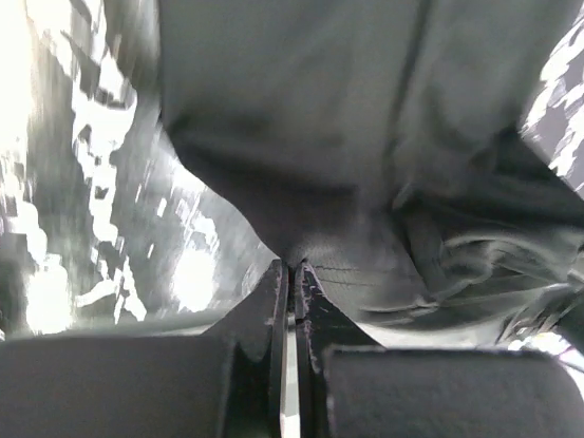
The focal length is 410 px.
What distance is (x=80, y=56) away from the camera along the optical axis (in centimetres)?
17.5

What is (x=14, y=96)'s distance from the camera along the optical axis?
17.5 centimetres

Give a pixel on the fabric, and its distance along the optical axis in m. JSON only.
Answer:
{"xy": [360, 99], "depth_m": 0.239}

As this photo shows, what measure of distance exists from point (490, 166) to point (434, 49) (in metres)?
0.098

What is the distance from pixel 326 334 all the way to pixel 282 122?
0.165 meters

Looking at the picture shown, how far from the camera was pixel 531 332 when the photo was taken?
18.46 inches

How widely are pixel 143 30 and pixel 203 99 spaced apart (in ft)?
0.133

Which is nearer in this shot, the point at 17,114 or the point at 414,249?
the point at 17,114

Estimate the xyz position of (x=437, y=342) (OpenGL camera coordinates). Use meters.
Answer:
(0.125, -0.106, -0.351)

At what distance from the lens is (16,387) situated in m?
0.032

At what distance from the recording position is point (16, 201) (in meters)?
0.199

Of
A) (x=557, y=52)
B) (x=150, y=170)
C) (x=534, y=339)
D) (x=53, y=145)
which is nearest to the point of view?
(x=53, y=145)

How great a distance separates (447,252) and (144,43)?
0.735ft

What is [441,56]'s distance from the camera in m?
0.241

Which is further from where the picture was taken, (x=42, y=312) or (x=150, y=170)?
(x=42, y=312)

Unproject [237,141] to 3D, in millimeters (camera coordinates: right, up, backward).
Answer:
(-30, 42, -224)

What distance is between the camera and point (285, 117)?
0.227m

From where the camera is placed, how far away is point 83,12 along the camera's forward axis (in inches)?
6.57
